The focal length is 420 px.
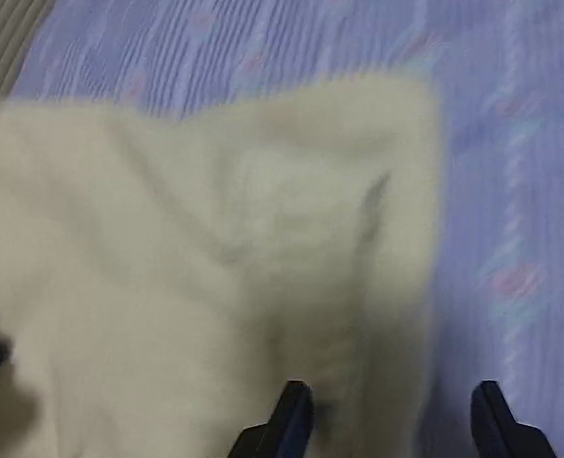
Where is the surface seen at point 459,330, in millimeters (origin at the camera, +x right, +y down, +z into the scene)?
(65, 37, 141)

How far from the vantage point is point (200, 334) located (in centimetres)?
17.5

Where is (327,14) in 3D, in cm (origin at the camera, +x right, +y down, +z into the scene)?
(1.9, -12.4, 21.8)

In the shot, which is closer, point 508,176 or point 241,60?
point 508,176

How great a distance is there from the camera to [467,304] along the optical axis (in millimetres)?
141

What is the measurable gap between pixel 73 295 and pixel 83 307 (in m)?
0.011

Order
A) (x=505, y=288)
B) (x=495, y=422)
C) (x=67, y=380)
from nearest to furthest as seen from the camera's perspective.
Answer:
(x=495, y=422) → (x=505, y=288) → (x=67, y=380)

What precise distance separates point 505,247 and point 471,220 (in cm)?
1.7

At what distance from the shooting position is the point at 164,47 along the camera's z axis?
27.0cm

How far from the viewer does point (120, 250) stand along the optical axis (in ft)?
0.666

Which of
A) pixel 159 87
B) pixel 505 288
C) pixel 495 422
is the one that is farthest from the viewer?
pixel 159 87

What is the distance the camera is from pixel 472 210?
0.148 metres

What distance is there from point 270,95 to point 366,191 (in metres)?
0.094

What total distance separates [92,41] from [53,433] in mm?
306

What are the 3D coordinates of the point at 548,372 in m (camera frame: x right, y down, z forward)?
(0.093, 0.051, 0.120)

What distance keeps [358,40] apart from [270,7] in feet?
0.231

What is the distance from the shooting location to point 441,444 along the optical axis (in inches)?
5.26

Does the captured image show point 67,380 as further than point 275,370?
Yes

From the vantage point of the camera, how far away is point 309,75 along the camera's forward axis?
0.695ft

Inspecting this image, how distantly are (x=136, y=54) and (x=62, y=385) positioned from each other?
8.93 inches

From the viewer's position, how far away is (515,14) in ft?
0.530

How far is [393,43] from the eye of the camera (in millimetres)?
195

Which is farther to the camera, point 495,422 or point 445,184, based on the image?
point 445,184
